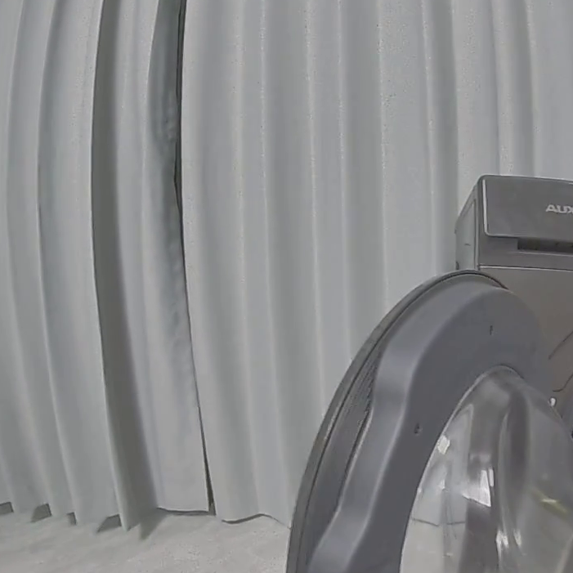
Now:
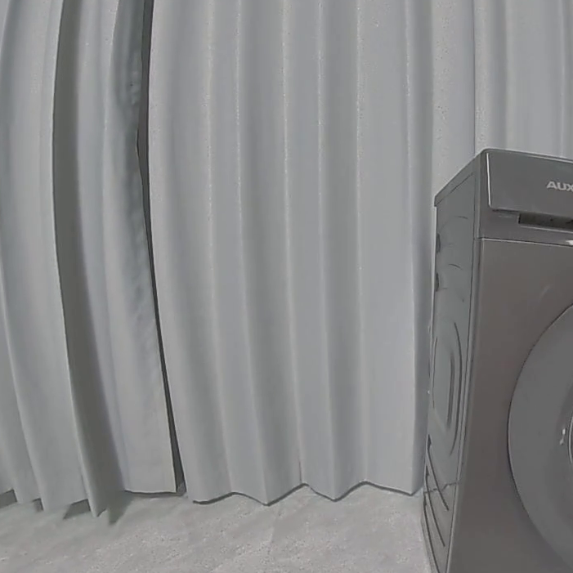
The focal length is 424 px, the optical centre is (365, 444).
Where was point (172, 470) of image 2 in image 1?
[205, 490]
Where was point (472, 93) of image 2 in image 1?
[493, 118]
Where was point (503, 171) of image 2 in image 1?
[500, 197]
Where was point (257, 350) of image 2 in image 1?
[285, 374]
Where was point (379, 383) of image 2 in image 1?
hidden
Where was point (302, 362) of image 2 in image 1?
[329, 387]
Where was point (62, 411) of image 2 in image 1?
[101, 427]
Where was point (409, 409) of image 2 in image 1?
hidden
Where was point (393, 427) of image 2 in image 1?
hidden
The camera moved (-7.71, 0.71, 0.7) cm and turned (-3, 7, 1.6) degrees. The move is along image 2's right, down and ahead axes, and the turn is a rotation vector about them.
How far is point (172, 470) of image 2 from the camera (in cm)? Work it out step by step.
Match in image 1: (205, 490)
Lens distortion: too large to triangulate
Estimated depth ~ 120.3 cm
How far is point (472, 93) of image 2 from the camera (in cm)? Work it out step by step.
Match in image 1: (493, 118)
Lens distortion: too large to triangulate
Estimated depth ~ 83.5 cm
